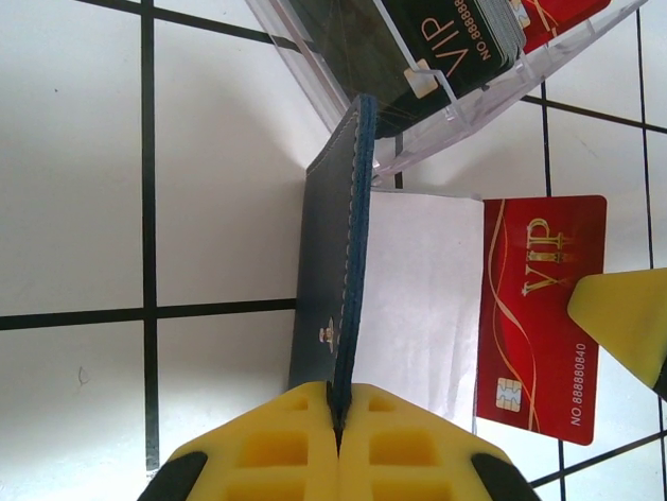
<question>Which one is more distant from the lens: the spot at pixel <65, 290> or the red credit card near <537, 303>?</question>
<answer>The red credit card near <537, 303></answer>
<question>What is the depth value of the spot at pixel <493, 184>?</question>
<answer>20.8 cm</answer>
<question>For this image, determine the depth of the spot at pixel <319, 142>.</question>
<answer>16.6 cm</answer>
<question>Is it the spot at pixel <231, 106> or the spot at pixel <57, 484> that's closer to the camera?</question>
<answer>The spot at pixel <57, 484></answer>
<question>Calculate the distance from the red credit card near <537, 303> to the spot at pixel <233, 175>.</question>
<answer>12.0 cm</answer>
<question>depth from camera for the spot at pixel <590, 234></question>
<answer>14.6 cm</answer>
